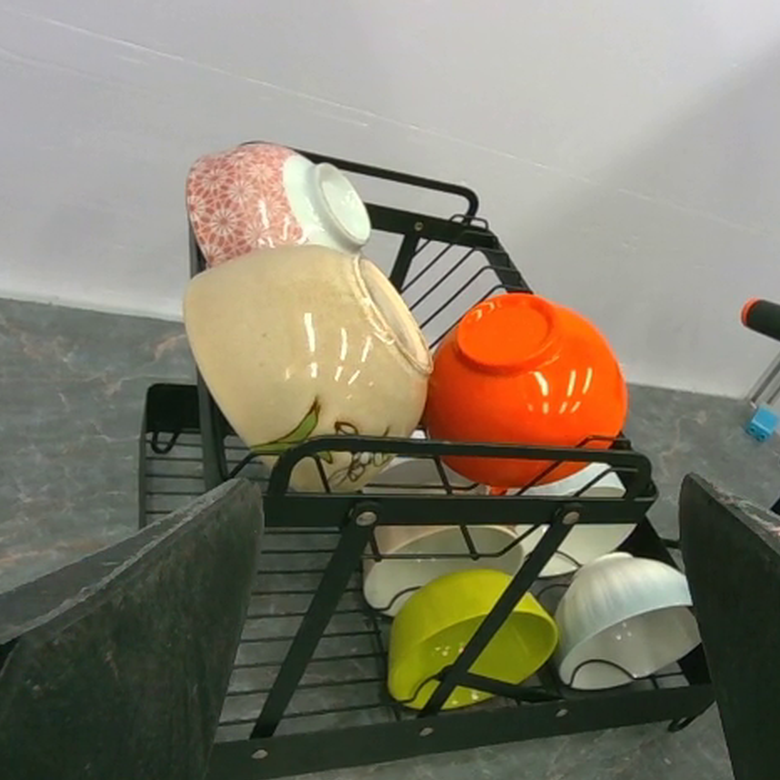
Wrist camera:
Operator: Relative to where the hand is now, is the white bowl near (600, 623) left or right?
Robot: Right for the white bowl near (600, 623).
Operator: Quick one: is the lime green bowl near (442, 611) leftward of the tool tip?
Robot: Yes.
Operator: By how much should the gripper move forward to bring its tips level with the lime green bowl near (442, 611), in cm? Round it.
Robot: 10 cm more.
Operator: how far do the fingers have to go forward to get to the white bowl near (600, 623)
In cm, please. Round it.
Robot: Looks like 11 cm.
